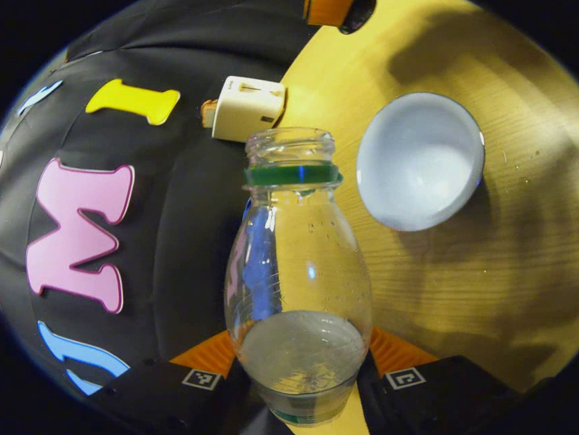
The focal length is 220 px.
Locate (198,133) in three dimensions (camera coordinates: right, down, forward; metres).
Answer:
(-0.255, -0.265, 0.525)

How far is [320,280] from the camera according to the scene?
0.226 ft

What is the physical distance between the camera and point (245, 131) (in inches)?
20.41

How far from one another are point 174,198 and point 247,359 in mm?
475

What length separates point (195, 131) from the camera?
0.519m

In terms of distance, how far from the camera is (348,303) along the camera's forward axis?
0.230 ft

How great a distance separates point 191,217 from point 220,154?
216 mm

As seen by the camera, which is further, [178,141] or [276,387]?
[178,141]

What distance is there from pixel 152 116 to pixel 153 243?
38.3 cm

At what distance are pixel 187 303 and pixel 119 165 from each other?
40.7 centimetres

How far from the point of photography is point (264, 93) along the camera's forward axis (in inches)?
16.37

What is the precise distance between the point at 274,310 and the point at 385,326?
0.469ft

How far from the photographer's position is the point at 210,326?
407 mm

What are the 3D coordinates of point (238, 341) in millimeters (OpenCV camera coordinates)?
(-22, 58, 75)

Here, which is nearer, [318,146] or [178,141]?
[318,146]

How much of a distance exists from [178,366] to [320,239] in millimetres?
85

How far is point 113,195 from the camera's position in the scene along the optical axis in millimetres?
368

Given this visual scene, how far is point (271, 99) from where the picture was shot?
42.3 cm

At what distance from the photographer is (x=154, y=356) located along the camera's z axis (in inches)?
12.08

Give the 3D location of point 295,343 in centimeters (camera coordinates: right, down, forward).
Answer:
(0.2, 5.3, 6.7)

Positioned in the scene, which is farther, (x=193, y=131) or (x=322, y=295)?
(x=193, y=131)
